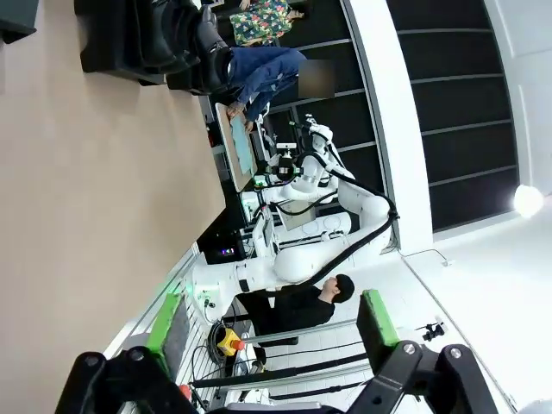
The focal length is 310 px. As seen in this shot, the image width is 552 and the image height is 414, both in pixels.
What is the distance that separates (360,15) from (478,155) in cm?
258.4

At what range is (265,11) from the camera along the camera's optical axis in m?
2.599

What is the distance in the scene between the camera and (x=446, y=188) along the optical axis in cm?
407.6

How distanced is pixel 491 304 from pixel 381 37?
11.585 feet

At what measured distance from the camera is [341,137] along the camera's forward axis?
14.311 feet

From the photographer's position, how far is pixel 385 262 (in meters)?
4.312

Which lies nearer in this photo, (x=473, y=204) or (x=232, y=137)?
(x=232, y=137)

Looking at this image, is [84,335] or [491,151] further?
[491,151]

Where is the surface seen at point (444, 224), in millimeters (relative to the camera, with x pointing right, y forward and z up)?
(2544, 4246, -196)

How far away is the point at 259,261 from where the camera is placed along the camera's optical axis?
1018 millimetres

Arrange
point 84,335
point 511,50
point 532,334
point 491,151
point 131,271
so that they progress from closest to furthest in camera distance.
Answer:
point 84,335, point 131,271, point 532,334, point 511,50, point 491,151

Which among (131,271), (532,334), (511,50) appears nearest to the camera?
(131,271)

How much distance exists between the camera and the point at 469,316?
8.592 feet

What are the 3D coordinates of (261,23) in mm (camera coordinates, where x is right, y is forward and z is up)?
(-136, 2674, 1834)

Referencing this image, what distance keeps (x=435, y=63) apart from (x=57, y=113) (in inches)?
176.83

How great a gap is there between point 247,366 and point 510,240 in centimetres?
406.1

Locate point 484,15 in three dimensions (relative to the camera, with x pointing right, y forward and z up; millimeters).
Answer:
(3036, 3152, 2861)

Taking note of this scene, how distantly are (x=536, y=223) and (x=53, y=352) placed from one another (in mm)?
5194

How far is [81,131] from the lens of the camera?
0.388 m

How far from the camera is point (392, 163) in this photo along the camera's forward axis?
13.490 ft

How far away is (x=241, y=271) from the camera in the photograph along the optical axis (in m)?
1.008

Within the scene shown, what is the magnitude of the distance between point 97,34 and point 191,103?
1.907 ft

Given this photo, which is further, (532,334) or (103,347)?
(532,334)
